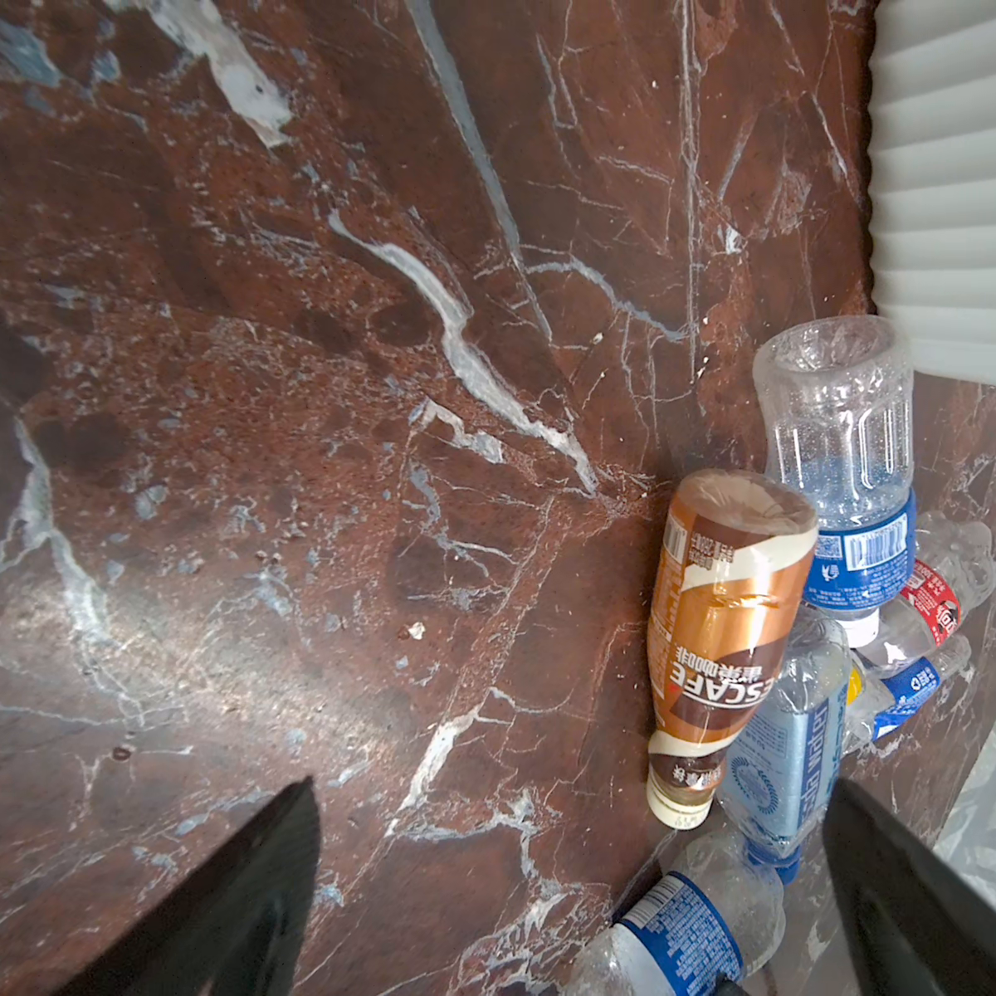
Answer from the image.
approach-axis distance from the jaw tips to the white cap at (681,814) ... 11.9cm
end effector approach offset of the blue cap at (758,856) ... 12.7cm
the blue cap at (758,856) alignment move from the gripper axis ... right: 10.5cm; down: 21.2cm
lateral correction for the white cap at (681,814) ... right
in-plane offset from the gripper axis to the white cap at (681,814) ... right: 5.7cm; down: 16.7cm
